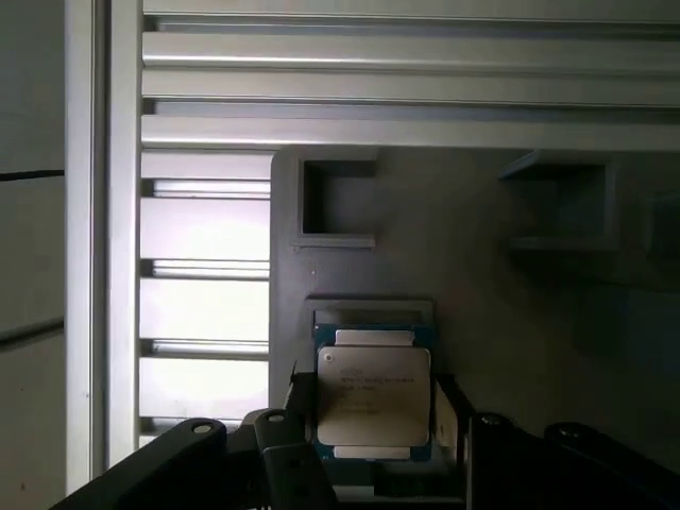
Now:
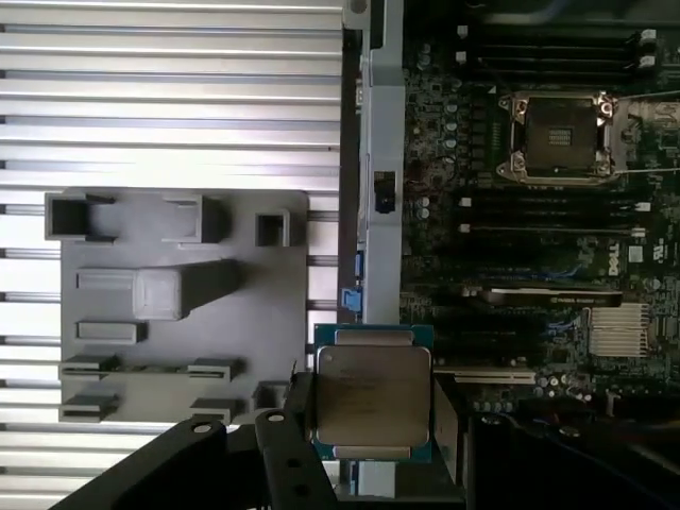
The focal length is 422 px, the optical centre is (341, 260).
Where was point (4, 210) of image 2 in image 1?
[160, 191]
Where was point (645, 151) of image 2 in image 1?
out of view
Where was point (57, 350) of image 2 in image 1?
hidden
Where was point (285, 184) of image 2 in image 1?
out of view
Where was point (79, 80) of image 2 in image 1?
out of view
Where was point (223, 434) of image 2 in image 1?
on the gripper
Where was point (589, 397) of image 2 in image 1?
out of view
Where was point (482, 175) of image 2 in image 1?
out of view
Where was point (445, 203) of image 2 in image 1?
out of view
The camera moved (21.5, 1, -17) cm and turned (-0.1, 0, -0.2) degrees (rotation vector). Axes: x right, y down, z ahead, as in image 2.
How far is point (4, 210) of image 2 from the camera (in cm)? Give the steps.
Same point in image 1: (160, 191)
Lens distortion: small
With the camera's turn undone = (160, 191) rotated by (0.1, 0, 0.2) degrees = (160, 190)
Shift in x = 160 - 4 = 156 px
Pixels from centre = 160 - 341 = -181 px
Depth = (focal length * move right - pixels from centre * move ahead) / shift = (422 * 21.5 - (-181) * (-17)) / 156 = (9073 - 3077) / 156 = 5996 / 156 = 38.4 cm
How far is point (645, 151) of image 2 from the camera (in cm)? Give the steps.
Same point in image 1: out of view, so can't triangulate
Depth: about 34.6 cm
